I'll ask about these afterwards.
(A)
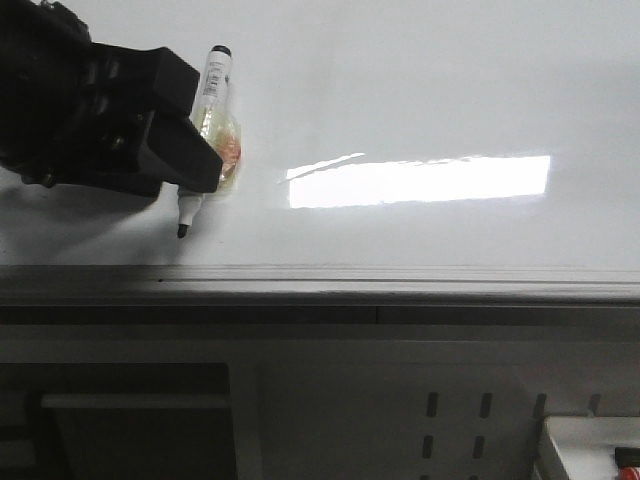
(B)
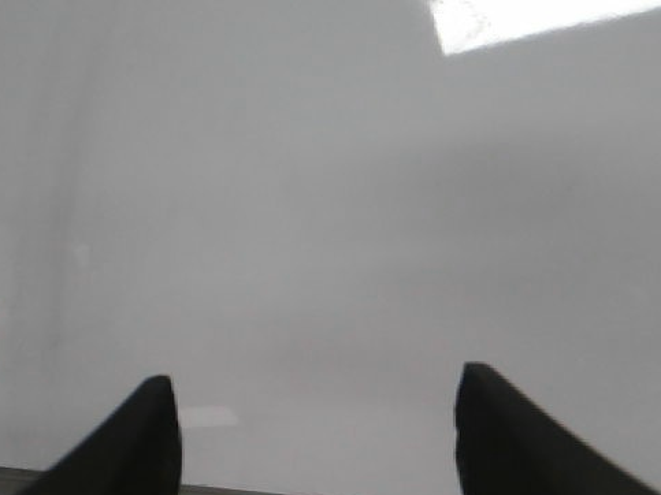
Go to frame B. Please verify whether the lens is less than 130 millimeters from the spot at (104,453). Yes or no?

yes

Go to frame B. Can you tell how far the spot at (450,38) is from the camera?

292 millimeters

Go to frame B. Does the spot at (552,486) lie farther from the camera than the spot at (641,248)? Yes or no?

no

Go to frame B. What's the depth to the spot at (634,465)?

257 millimeters

